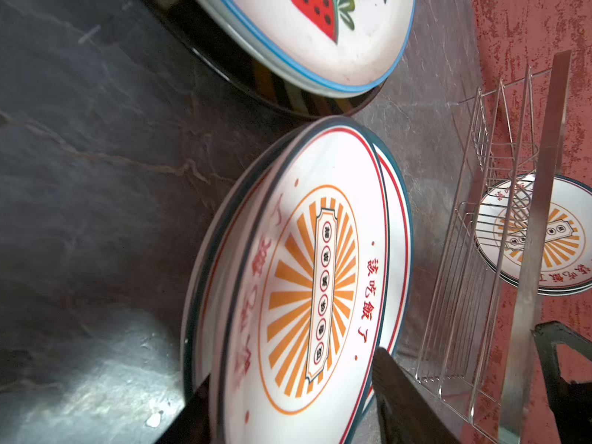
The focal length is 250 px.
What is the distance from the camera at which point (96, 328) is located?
9.9 centimetres

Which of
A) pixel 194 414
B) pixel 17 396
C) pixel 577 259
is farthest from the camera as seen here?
pixel 577 259

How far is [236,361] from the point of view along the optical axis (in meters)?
0.077

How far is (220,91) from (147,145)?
0.043m

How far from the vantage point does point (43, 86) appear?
8.4 cm

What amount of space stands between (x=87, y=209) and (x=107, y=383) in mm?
66

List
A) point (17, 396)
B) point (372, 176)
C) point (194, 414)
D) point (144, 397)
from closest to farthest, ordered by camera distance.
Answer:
1. point (194, 414)
2. point (17, 396)
3. point (144, 397)
4. point (372, 176)

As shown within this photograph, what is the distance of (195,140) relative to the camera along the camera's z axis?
0.117 m

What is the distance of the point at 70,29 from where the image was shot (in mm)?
87

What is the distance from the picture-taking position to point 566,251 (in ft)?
1.180

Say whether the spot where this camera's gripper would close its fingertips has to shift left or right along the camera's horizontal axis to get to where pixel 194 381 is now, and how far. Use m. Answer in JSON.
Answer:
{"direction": "left", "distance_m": 0.040}

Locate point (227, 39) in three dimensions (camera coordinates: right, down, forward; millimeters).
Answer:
(-25, -64, 93)

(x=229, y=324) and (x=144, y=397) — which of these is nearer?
(x=229, y=324)

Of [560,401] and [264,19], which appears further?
[560,401]

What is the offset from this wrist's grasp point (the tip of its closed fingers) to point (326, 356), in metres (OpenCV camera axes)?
(0.016, 0.027, 0.059)

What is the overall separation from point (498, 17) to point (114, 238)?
579 millimetres

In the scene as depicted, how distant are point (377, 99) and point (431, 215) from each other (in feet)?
0.602

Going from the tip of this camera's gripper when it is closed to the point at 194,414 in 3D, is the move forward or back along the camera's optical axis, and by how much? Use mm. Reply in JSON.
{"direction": "back", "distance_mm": 28}

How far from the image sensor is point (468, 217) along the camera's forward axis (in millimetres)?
447

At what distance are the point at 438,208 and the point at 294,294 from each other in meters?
0.303

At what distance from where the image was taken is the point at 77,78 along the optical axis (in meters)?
0.089

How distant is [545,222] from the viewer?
0.719 feet

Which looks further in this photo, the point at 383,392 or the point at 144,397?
the point at 144,397

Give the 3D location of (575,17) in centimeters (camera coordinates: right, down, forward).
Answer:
(40.3, -27.5, 34.1)

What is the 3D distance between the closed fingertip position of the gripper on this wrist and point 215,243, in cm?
5.4

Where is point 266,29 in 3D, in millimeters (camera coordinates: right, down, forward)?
(-11, -70, 97)

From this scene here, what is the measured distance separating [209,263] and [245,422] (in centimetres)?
5.5
